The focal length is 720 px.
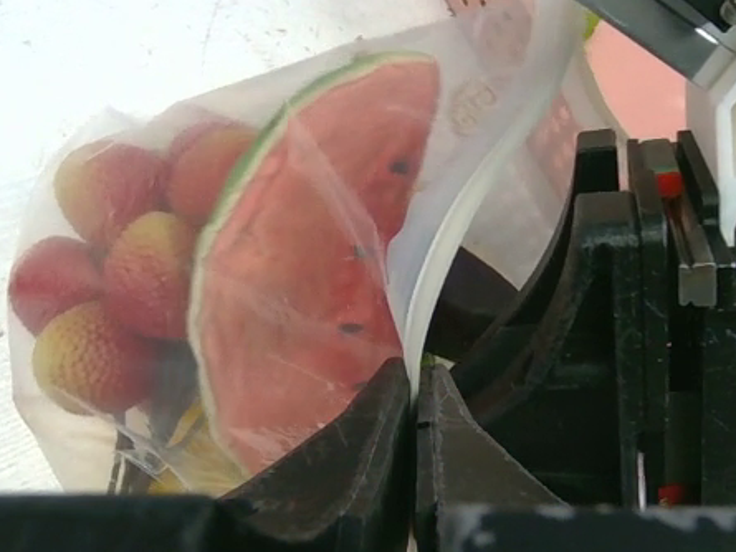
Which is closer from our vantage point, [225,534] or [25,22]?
[225,534]

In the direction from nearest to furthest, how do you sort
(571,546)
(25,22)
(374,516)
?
(571,546), (374,516), (25,22)

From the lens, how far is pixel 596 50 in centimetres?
43.0

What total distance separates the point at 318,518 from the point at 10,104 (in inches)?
14.29

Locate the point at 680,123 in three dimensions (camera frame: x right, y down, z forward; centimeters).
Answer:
(19.4, -9.5, 42.8)

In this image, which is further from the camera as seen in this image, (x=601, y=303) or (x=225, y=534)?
(x=601, y=303)

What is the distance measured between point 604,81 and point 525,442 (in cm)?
31.8

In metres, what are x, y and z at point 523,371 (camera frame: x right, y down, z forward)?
(0.037, 0.022, 0.165)

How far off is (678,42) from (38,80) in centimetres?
33.7

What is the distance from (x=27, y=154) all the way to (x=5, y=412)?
125mm

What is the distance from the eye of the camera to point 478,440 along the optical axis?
9.8 cm

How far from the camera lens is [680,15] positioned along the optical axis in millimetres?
129

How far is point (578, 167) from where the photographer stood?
0.592 ft

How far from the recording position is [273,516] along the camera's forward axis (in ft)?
0.239

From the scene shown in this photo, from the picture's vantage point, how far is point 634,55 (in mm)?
432

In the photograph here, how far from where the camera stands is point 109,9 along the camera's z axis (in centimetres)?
39.1

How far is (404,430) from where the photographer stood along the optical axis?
0.114m

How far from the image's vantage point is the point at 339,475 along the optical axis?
0.086 meters

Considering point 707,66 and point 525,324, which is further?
point 525,324

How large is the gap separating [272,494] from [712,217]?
106 millimetres

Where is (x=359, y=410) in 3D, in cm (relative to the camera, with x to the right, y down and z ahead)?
(-0.1, 2.1, 11.1)

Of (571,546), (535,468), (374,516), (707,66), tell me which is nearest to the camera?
(571,546)
